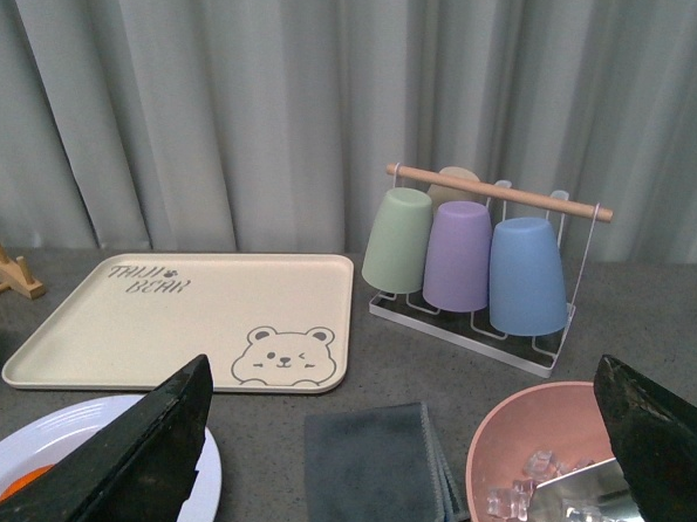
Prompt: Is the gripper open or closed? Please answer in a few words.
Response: The gripper is open.

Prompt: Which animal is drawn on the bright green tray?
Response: The tray is cream rather than bright green, and a bear is drawn on it.

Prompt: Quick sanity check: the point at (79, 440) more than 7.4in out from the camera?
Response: yes

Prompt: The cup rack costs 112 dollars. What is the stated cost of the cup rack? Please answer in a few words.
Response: 112 dollars

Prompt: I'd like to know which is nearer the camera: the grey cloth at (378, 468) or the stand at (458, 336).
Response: grey cloth

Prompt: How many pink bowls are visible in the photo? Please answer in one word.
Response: One

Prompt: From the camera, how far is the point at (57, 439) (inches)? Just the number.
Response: 16.5

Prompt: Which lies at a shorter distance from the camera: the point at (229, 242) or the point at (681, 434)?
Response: point at (681, 434)

